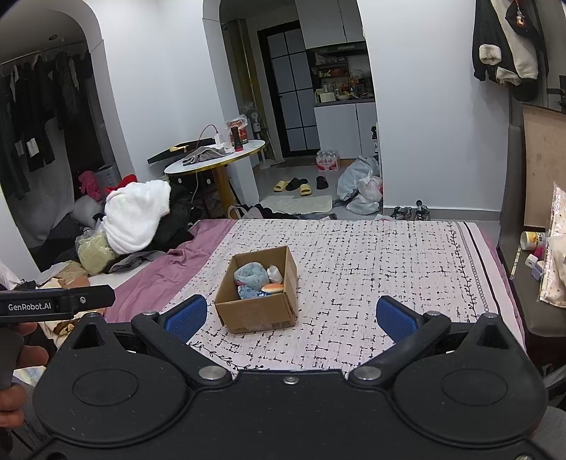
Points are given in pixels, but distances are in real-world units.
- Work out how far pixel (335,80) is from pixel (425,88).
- That's roughly 6.4 feet.
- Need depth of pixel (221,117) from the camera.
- Maybe 6.3 feet.
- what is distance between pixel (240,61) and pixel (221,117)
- roughly 6.2 feet
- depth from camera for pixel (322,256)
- I'd estimate 2.6 feet.
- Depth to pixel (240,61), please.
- Pixel (240,61) sits about 10.1 feet away.
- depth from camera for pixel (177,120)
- Around 6.4 feet.
